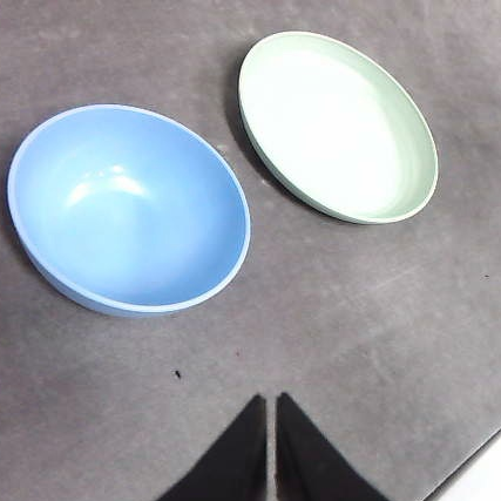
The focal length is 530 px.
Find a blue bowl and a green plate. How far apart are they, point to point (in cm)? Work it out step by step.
Blue bowl: pixel (129, 210), depth: about 35.0 cm
Green plate: pixel (337, 124), depth: about 49.5 cm
Difference across the image: about 18.3 cm
Depth difference = 49.5 - 35.0 = 14.5 cm
Straight-line distance = sqrt(difference across the image^2 + depth difference^2) = sqrt(18.3^2 + 14.5^2) = 23.3 cm
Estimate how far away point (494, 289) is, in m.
0.501
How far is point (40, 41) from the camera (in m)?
0.390
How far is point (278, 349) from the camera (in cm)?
37.1
